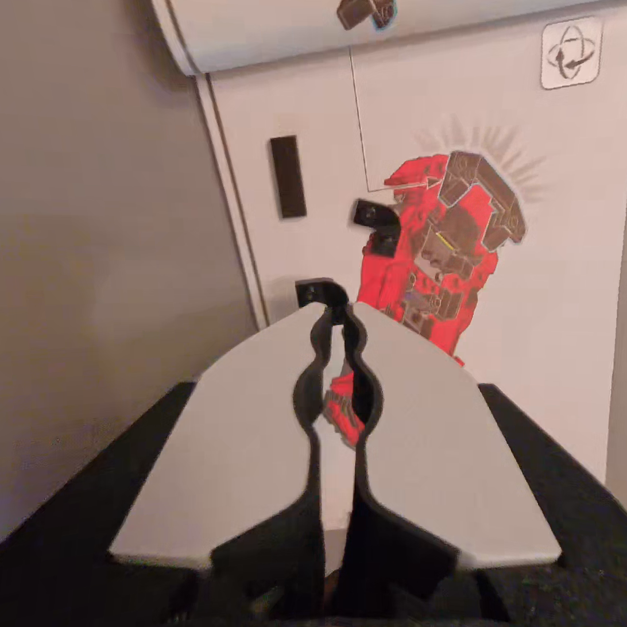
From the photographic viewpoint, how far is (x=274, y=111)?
0.14 meters

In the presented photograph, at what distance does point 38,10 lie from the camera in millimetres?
144

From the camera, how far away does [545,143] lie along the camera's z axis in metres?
0.14

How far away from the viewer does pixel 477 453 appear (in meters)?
0.08

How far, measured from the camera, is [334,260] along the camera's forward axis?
159mm
